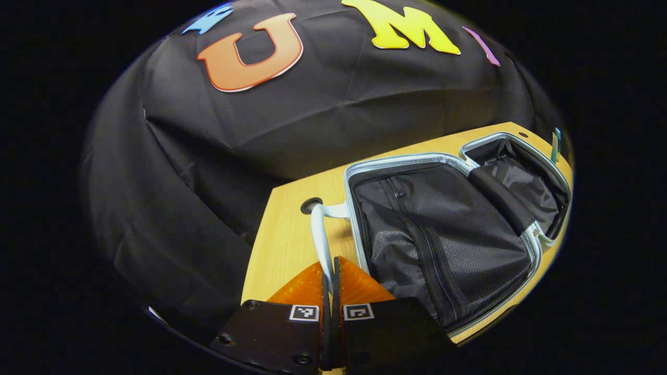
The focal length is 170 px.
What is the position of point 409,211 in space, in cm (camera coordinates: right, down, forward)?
(10.8, 3.6, 21.4)

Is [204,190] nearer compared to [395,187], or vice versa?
[395,187]

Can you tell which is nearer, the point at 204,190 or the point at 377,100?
the point at 377,100

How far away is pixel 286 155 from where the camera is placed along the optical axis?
0.412 meters

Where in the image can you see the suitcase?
(442,234)

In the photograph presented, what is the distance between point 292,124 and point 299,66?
0.170m

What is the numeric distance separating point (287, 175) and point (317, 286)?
398 mm

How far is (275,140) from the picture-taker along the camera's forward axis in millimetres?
384

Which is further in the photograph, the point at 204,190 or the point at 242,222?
the point at 242,222

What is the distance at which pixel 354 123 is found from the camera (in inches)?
14.71

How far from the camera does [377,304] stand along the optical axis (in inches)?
2.42

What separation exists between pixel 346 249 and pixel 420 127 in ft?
1.321

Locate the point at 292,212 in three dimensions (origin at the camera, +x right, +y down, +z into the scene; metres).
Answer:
(-0.090, 0.058, 0.358)

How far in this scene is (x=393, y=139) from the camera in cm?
40.5

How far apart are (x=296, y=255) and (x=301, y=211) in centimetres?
11.8

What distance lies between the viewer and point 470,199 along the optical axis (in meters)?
0.187

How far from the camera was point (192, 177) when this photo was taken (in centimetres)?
36.2

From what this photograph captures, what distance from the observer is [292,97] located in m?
0.324
